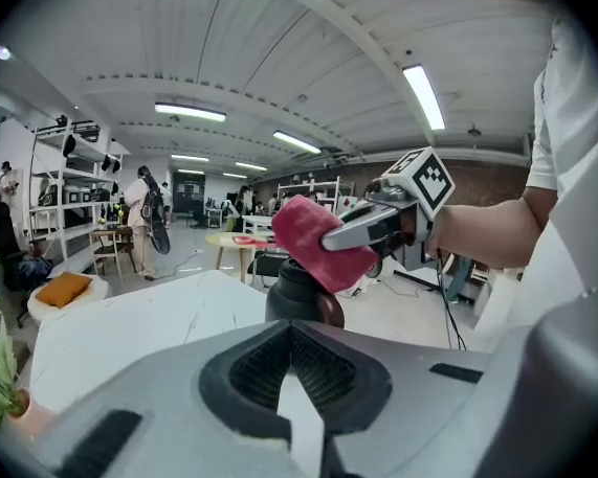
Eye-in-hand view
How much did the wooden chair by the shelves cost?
The photo can't show what the chair cost.

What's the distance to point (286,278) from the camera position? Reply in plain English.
It's about 25cm away.

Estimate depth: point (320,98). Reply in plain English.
Point (320,98) sits about 208cm away.

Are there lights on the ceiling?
Yes, several long ones.

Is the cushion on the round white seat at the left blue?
No, the cushion on that seat is orange.

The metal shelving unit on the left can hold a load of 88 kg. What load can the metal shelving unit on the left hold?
88 kg.

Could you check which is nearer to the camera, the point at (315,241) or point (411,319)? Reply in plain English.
The point at (315,241) is closer.

